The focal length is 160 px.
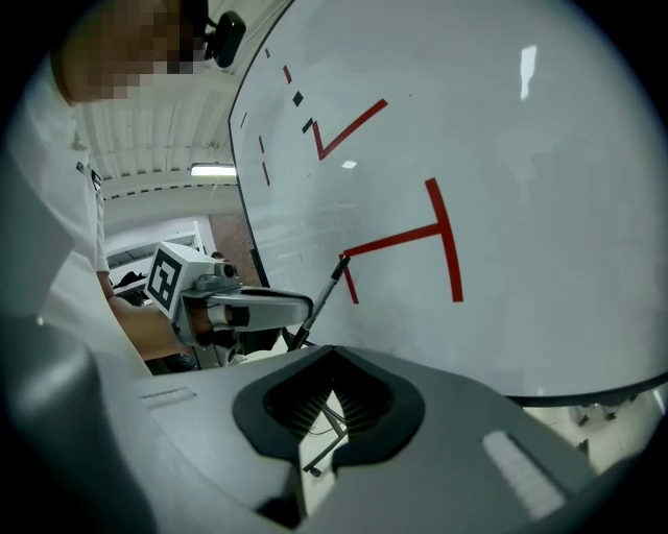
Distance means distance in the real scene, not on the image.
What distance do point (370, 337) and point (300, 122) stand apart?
37.2cm

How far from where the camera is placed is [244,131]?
345 mm

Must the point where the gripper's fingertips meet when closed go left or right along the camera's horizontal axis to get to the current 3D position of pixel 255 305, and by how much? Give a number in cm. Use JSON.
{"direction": "left", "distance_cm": 7.1}

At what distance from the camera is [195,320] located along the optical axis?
130 millimetres

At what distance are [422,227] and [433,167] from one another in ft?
0.192

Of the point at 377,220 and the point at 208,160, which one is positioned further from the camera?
the point at 208,160

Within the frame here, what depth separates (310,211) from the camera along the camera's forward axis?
9.82 inches

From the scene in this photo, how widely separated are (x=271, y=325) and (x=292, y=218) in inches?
8.34

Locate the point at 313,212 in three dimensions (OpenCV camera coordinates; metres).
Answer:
(-0.037, -0.090, 0.245)

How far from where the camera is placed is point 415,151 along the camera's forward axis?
0.395ft

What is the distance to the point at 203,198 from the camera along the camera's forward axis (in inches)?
90.85

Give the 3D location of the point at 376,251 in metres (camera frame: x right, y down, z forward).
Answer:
(0.049, -0.019, 0.189)

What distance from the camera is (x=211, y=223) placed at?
3.099 metres

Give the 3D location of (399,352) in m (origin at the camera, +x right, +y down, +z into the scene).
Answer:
(0.093, 0.125, 0.207)

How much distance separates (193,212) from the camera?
7.459ft

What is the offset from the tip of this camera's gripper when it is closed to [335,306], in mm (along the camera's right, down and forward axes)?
(6, 17, 172)

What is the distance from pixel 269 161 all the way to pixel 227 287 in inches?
11.18

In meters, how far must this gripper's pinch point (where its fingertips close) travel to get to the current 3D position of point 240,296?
0.104

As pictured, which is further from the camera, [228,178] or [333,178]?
[228,178]

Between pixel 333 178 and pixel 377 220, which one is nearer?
pixel 377 220

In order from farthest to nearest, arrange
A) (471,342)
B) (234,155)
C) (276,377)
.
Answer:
(234,155), (471,342), (276,377)

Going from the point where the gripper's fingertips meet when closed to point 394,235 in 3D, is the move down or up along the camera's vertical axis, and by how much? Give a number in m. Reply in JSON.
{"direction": "up", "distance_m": 0.089}

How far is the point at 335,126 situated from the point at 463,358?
0.329 metres

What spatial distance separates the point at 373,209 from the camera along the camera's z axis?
0.569ft

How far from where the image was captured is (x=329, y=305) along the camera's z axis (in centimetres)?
29.1

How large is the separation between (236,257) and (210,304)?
15.085 feet

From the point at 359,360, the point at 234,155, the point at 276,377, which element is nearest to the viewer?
the point at 276,377
